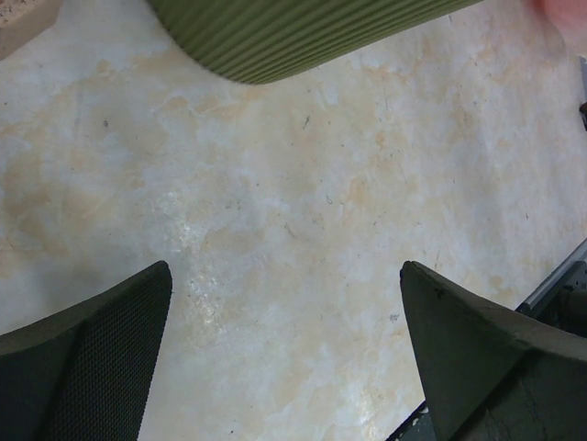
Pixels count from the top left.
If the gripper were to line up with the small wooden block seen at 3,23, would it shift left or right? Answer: left
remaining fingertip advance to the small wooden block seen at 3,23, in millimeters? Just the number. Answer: 53
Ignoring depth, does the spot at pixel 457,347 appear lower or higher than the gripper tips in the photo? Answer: lower
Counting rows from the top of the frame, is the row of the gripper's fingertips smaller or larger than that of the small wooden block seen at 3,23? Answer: larger
